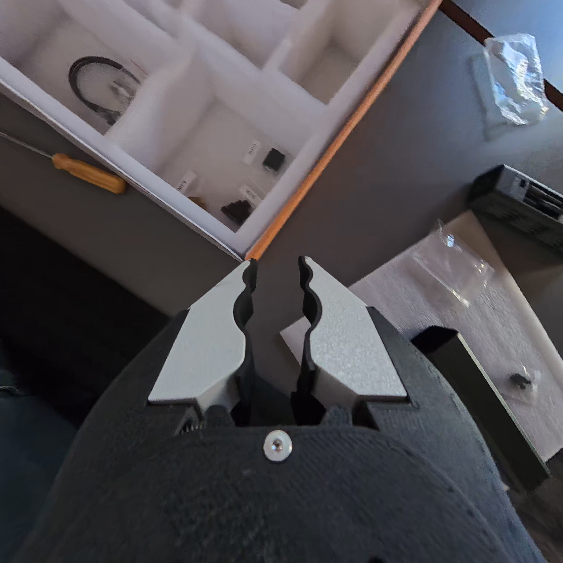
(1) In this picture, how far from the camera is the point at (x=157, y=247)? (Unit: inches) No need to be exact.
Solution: 10 in
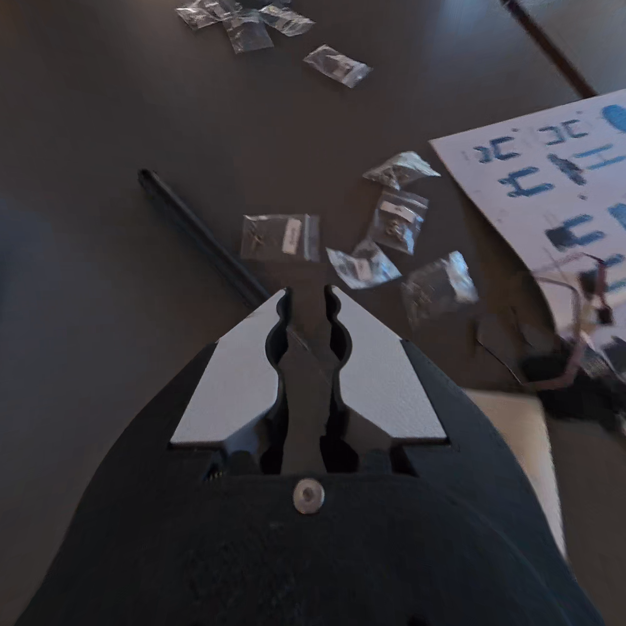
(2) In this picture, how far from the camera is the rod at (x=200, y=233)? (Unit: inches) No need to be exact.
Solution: 8 in
